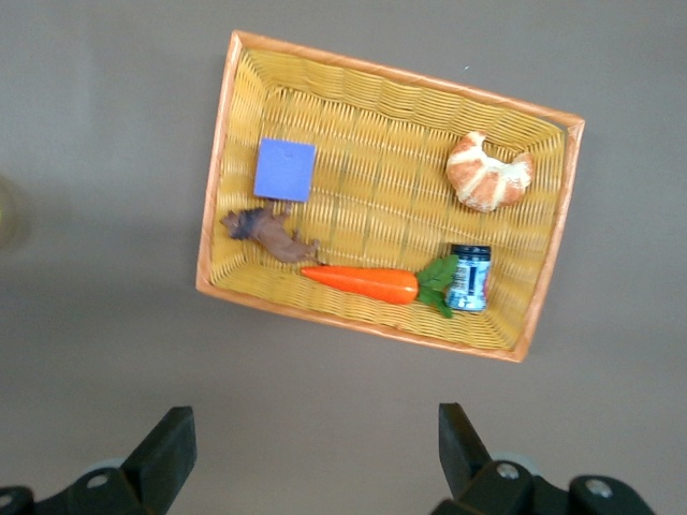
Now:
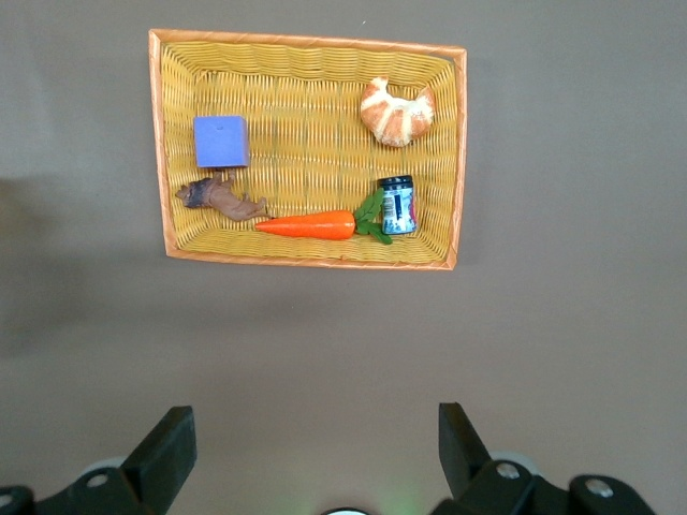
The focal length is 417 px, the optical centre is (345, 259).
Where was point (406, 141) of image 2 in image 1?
[493, 207]
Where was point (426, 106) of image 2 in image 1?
[525, 174]
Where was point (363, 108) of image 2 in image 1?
[452, 163]
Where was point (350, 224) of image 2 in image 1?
[412, 289]
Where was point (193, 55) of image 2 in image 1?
[274, 67]
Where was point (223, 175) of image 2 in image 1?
[276, 206]
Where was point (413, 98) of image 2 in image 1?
[508, 161]
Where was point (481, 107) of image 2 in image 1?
[577, 184]
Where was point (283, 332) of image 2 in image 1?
[307, 394]
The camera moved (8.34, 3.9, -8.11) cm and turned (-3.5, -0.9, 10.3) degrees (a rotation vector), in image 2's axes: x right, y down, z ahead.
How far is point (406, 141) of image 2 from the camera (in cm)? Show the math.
Same point in image 1: (493, 207)
Lens distortion: small
Corrected for the turn = (493, 207) rotated by (3.5, 0.9, -10.3) degrees = (488, 154)
Parallax in x = 488 - 406 = 82 px
Pixels from centre = 488 - 345 = 143 px
Depth = (focal length * move right - pixels from centre * move ahead) / parallax = (417 * 8.34 - 143 * (-8.11)) / 82 = (3477.78 - (-1159.73)) / 82 = 4637.51 / 82 = 56.6 cm
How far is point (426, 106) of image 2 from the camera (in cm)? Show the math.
Same point in image 1: (525, 174)
Lens distortion: small
Corrected for the turn = (525, 174) rotated by (3.5, 0.9, -10.3) degrees = (515, 114)
Parallax in x = 515 - 426 = 89 px
Pixels from centre = 515 - 345 = 170 px
Depth = (focal length * move right - pixels from centre * move ahead) / parallax = (417 * 8.34 - 170 * (-8.11)) / 89 = (3477.78 - (-1378.7)) / 89 = 4856.48 / 89 = 54.6 cm
